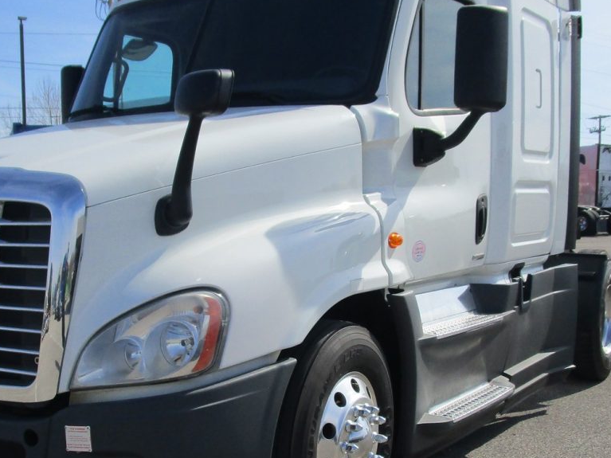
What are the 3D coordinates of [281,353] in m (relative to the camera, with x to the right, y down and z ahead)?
(-0.09, 0.48, 3.40)

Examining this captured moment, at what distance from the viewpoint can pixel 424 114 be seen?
4449 mm

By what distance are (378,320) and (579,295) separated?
355 centimetres

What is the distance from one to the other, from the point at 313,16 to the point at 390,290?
1398mm

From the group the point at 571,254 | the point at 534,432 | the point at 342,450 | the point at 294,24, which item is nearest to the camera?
the point at 342,450

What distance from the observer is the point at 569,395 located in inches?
272

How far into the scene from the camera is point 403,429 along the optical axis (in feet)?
13.5

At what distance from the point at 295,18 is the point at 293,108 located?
2.05ft

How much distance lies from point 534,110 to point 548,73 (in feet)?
1.57

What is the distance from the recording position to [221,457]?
121 inches

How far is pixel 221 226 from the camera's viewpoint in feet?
11.1

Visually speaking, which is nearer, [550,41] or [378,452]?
[378,452]

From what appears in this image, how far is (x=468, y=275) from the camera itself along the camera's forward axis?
5170mm

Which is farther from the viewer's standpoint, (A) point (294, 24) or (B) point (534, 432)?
(B) point (534, 432)

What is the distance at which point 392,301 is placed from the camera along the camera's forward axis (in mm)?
4058

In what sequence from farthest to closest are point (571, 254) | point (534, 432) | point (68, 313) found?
point (571, 254)
point (534, 432)
point (68, 313)

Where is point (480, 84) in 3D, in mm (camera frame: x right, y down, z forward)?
(787, -650, 4109)

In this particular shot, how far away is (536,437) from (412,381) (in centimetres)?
196

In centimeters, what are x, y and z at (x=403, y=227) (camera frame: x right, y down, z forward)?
(46, 0, 424)

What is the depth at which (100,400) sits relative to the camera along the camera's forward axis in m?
2.98

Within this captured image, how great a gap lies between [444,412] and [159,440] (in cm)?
180

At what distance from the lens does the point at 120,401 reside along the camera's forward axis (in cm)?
295

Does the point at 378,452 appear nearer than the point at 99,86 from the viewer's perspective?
Yes
